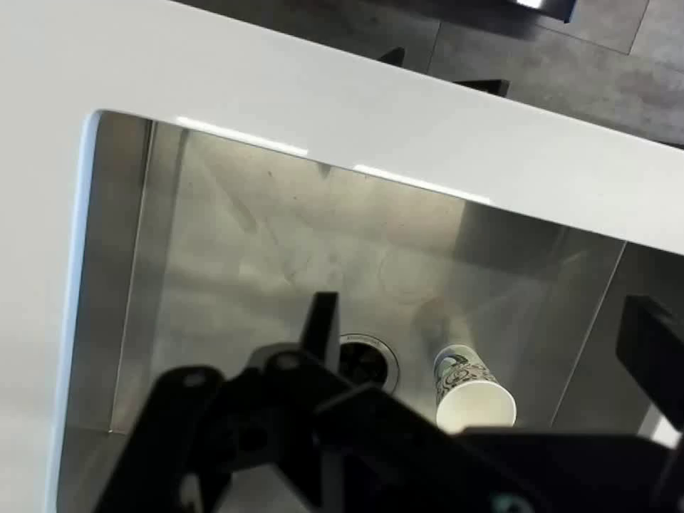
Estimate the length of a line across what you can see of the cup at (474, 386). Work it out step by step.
True size ≈ 7.4 cm
Edge pixels: (436, 388), (502, 386)
Apparent size = sqrt((502 - 436)^2 + (388 - 386)^2) = 66 px
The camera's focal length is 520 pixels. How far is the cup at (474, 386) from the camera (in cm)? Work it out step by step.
Distance from the camera = focal length * true size / apparent size = 520 * 7.4 / 66 = 58.3 cm
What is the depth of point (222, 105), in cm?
39.8
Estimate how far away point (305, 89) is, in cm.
40.0
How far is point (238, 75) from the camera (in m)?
0.39
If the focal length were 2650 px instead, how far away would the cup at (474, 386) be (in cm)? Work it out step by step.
Distance from the camera = focal length * true size / apparent size = 2650 * 7.4 / 66 = 297.1 cm
